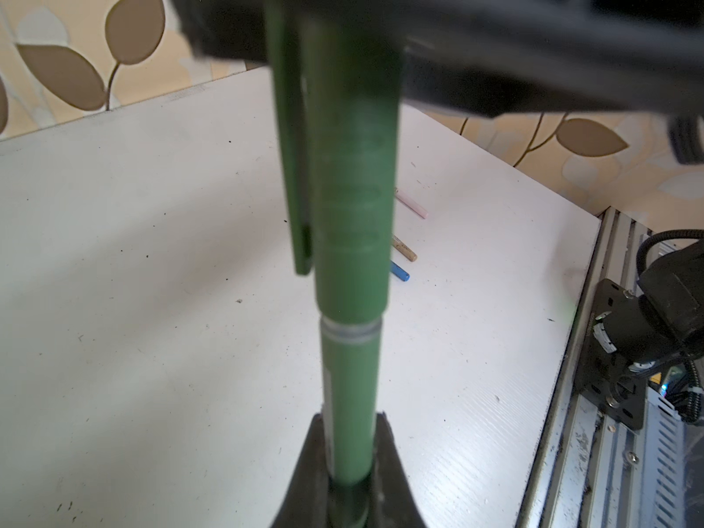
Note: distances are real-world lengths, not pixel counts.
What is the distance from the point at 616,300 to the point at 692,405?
0.13 m

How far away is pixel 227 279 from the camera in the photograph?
1.087 ft

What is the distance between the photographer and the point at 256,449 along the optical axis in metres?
0.25

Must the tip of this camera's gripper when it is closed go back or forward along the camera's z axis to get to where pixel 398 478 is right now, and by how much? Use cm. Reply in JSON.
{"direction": "back", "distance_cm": 2.6}

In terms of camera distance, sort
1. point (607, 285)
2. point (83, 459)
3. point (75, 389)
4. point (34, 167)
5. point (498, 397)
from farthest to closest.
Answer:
1. point (607, 285)
2. point (34, 167)
3. point (498, 397)
4. point (75, 389)
5. point (83, 459)

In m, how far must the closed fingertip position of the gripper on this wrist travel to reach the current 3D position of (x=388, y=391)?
0.22

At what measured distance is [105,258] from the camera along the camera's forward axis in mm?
317

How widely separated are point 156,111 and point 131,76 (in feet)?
0.23

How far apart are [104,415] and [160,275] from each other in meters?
0.13

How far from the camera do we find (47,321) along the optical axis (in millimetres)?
272

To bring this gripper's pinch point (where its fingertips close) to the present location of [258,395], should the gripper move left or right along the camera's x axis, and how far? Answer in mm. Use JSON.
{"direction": "left", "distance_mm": 85}

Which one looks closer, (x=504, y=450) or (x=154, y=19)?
(x=504, y=450)

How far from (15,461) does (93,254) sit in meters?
0.18

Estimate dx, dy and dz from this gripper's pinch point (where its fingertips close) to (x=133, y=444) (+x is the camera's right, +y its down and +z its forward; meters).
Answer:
(-0.173, 0.084, 0.140)

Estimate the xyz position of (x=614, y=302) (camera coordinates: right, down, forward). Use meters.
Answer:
(0.365, 0.050, 0.412)

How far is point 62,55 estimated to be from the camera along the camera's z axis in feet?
1.33

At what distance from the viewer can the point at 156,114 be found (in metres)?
0.47

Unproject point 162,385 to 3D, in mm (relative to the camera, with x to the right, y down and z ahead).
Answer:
(-168, 101, 261)

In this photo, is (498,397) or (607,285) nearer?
(498,397)

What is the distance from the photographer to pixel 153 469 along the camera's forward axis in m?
0.23

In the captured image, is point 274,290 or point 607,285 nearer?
point 274,290

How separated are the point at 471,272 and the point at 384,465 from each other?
372 millimetres

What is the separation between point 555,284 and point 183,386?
477 millimetres

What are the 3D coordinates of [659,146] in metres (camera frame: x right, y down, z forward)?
(0.512, -0.183, 0.493)

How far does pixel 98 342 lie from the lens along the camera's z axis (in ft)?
0.89

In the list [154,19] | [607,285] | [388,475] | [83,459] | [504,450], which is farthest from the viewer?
[154,19]

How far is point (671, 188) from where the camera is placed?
1.673ft
